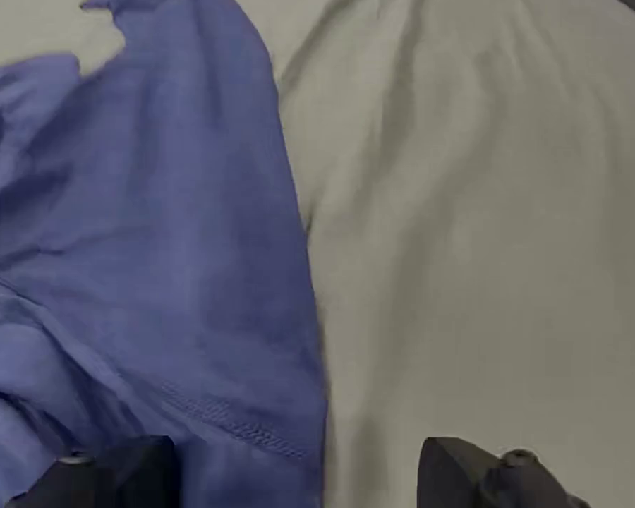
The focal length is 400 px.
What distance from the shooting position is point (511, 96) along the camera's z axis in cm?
23.1

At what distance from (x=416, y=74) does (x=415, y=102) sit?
0.03m

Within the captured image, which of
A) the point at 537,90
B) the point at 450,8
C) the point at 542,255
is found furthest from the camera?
the point at 450,8

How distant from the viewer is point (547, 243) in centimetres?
20.0

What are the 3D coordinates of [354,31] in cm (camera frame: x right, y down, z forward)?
(2.9, -16.3, 26.5)

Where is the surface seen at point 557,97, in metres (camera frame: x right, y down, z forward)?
(0.170, -0.110, 0.238)

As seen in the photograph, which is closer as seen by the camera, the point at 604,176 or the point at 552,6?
the point at 604,176

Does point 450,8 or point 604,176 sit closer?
point 604,176

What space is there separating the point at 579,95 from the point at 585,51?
0.10 m

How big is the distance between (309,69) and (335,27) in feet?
0.21

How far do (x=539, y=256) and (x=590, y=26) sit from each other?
0.34m

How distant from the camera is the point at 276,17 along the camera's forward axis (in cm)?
27.6

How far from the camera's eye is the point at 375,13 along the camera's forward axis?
286 mm

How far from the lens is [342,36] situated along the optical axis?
0.850 feet

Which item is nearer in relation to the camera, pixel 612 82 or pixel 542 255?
pixel 542 255

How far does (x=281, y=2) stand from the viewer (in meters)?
0.29

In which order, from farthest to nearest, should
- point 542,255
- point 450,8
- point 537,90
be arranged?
point 450,8 > point 537,90 > point 542,255

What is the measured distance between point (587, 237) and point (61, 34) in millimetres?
442

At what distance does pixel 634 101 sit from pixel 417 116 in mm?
215

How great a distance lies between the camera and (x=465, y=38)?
271mm

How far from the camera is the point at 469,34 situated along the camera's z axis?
27.6cm

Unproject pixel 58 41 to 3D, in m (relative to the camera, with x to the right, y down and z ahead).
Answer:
(-0.226, -0.192, 0.274)

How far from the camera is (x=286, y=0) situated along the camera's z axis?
0.975 ft
